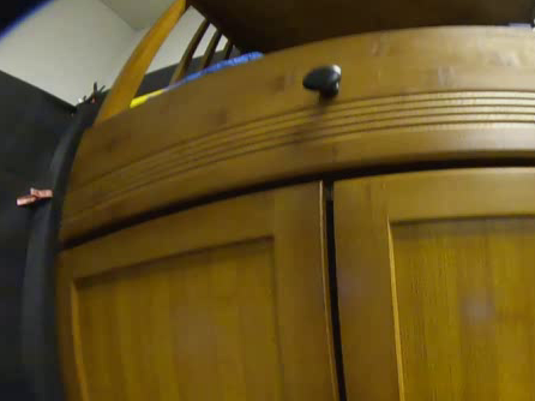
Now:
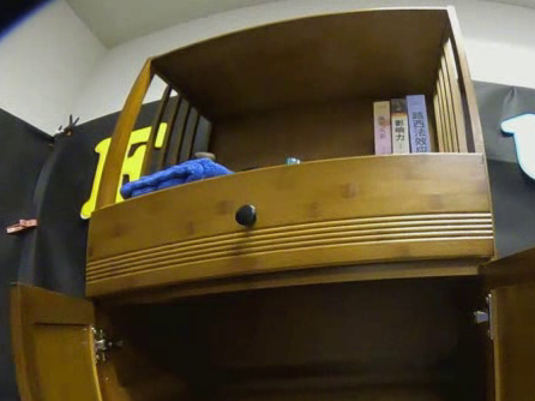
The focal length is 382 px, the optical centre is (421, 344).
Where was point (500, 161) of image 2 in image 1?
out of view
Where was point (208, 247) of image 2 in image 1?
[248, 138]
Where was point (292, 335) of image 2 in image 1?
hidden
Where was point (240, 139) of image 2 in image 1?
hidden
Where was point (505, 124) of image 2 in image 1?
out of view
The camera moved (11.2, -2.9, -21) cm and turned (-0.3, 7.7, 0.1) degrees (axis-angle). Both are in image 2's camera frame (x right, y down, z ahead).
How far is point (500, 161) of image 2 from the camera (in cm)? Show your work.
In image 1: out of view, so can't triangulate
Depth by eye ~ 100.0 cm
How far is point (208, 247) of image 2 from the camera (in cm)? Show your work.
In image 1: (248, 138)
Lens distortion: too large to triangulate
Depth by eye ~ 40.1 cm
